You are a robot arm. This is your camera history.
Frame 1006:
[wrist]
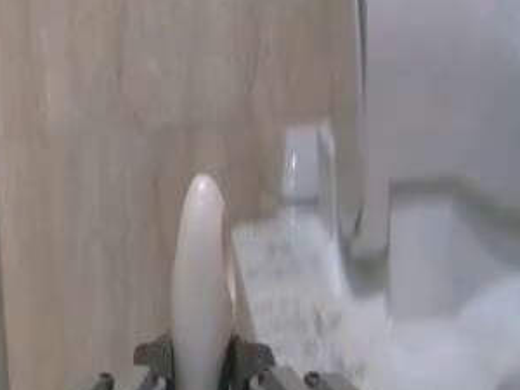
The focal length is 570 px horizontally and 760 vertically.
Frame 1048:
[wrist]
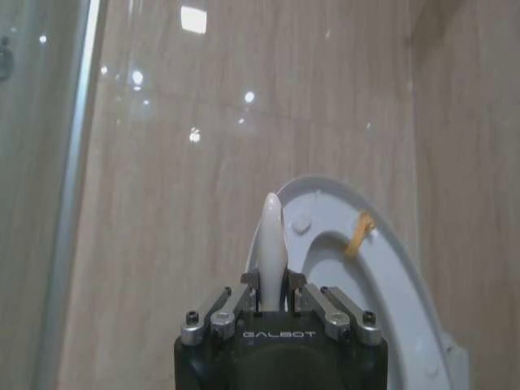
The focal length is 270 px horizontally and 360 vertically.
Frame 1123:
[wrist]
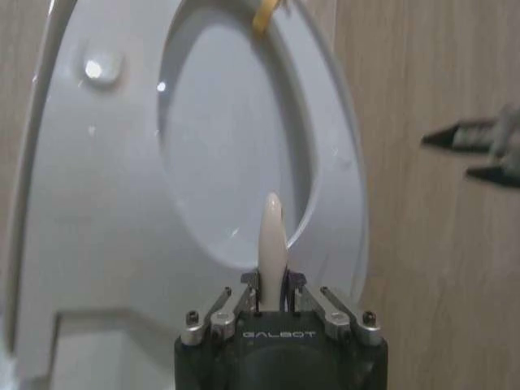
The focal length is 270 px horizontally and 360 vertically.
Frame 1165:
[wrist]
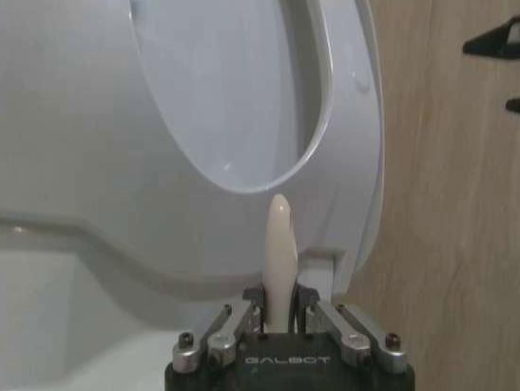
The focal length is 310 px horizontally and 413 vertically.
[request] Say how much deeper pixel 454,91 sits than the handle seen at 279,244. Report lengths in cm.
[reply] That's about 43.1 cm.
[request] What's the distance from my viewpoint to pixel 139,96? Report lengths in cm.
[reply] That's 21.0 cm.
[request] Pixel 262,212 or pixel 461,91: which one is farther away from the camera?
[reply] That would be pixel 461,91.
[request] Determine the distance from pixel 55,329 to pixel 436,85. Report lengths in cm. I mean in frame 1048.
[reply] Roughly 127.2 cm in a straight line.
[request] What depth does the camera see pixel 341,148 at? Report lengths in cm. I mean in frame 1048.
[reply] Looks like 88.0 cm.
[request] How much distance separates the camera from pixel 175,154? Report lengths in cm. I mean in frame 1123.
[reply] It's about 30.8 cm away.
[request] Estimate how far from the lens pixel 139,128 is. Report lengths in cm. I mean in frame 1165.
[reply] 21.5 cm from the camera.
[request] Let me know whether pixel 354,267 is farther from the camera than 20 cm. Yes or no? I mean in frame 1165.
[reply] yes
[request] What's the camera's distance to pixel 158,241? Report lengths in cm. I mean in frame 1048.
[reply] About 71.8 cm from the camera.
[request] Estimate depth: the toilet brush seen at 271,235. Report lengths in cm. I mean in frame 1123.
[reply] It's roughly 18.9 cm from the lens.
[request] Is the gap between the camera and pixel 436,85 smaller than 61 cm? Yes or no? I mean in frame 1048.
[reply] no
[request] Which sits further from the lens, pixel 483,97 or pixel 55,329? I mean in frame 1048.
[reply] Pixel 483,97 is farther.
